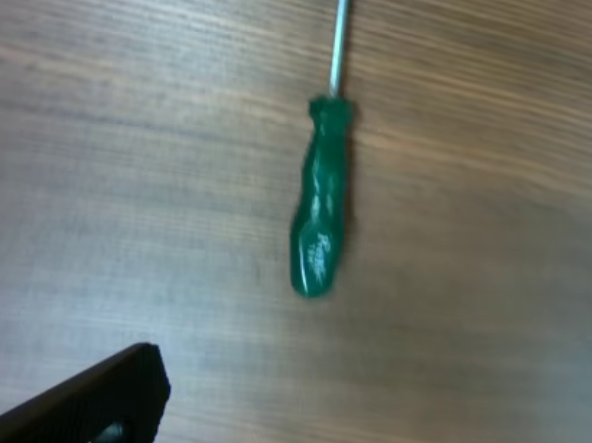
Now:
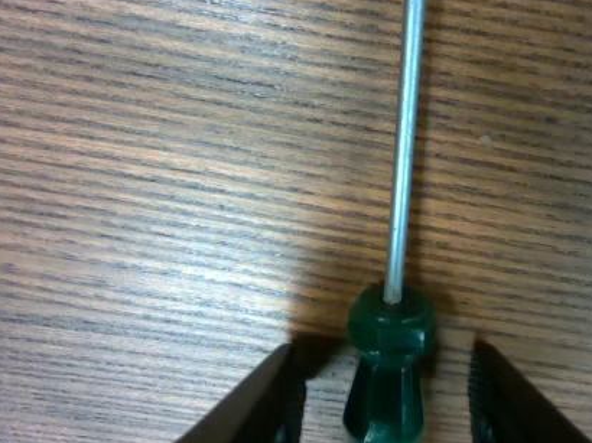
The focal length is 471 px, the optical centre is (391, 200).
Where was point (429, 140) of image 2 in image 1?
[355, 20]
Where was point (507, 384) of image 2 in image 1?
on the gripper
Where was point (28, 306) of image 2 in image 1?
[106, 111]
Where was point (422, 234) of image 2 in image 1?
[349, 73]
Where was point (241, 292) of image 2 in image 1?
[245, 105]
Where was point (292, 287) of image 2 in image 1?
[275, 103]
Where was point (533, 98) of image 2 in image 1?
[405, 2]
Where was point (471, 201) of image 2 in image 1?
[374, 55]
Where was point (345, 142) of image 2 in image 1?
[311, 17]
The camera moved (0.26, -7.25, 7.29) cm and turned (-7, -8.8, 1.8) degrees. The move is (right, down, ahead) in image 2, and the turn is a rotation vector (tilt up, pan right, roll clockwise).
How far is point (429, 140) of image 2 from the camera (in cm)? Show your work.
In image 1: (355, 20)
Lens distortion: small
Corrected for the turn = (355, 20) rotated by (7, 8.8, -1.8) degrees = (421, -49)
Shift in y = -49 − 140 = -189 px
Pixels from centre = -49 − 200 = -249 px
Depth = (focal length × move down − pixels from centre × move ahead) / shift = (471 × (-7.25) − (-249) × 7.29) / (-189) = (-3414.75 − (-1815.21)) / (-189) = -1599.54 / (-189) = 8.5 cm
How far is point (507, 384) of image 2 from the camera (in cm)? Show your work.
In image 1: it moves with the camera, so can't triangulate
Estimated depth ≈ 7.3 cm
